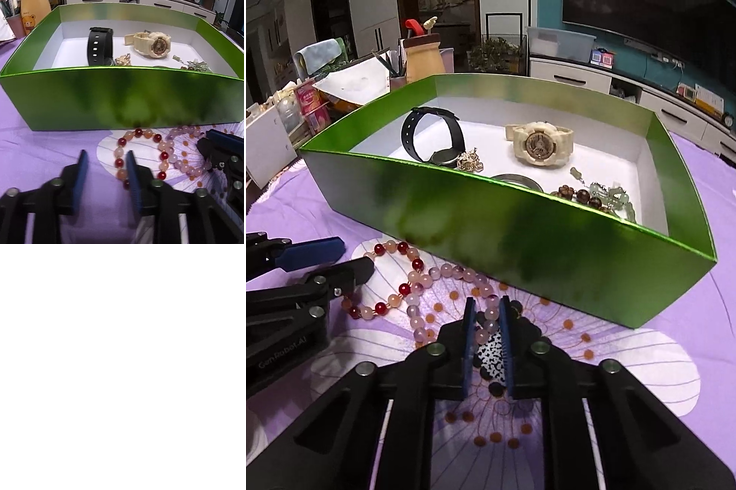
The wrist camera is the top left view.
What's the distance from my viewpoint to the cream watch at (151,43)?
20.1 centimeters
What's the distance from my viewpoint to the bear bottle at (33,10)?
20.5 centimeters
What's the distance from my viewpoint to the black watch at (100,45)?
13.9 centimeters
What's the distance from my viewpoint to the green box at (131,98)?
11.0 centimeters
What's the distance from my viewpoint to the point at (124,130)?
14.8 centimeters
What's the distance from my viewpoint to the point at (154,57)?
22.6 centimeters
